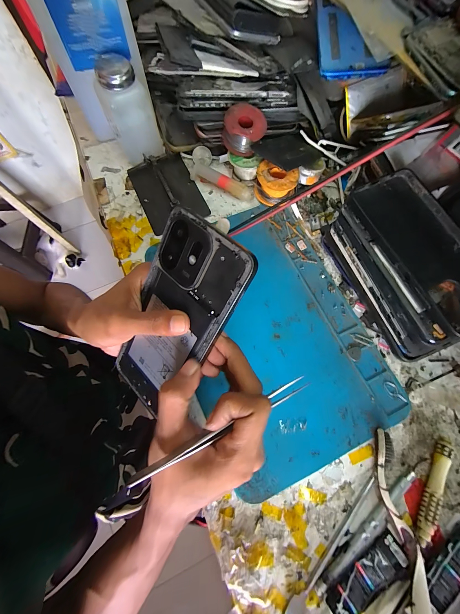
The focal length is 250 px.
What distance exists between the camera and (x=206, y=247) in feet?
0.51

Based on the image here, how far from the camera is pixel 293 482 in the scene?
0.23 metres

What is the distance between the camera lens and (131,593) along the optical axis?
0.22 meters

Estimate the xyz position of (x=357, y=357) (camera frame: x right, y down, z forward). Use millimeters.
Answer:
(139, 55, 269)

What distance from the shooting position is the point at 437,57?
19.2 cm

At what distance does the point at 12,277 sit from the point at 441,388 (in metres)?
0.52

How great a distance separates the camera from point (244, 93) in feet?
1.01

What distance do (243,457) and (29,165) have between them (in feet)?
5.59

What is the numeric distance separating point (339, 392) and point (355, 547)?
12.6cm

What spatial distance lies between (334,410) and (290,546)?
0.12m

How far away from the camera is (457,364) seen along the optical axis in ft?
0.88

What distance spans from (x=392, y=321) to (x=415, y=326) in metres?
0.02

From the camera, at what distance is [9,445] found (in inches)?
7.64

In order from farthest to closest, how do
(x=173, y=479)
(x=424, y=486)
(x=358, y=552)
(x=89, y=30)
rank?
(x=89, y=30), (x=424, y=486), (x=358, y=552), (x=173, y=479)

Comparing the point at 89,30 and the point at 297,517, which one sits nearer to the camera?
the point at 297,517

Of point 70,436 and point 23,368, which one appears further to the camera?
point 70,436

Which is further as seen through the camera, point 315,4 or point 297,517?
point 315,4

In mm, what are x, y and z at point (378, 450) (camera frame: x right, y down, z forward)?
(142, 136, 234)

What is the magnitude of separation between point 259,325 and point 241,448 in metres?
0.16

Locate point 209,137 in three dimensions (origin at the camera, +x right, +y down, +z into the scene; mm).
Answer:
(-28, -228, 332)

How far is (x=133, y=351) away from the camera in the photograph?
0.21m

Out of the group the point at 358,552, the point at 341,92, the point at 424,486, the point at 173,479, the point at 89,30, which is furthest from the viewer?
the point at 341,92

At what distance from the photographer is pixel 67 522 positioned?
0.22 metres
